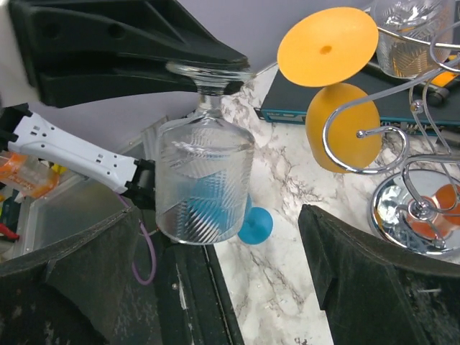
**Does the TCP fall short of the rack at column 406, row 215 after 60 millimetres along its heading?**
Yep

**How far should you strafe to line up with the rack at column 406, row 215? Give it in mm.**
right by 274

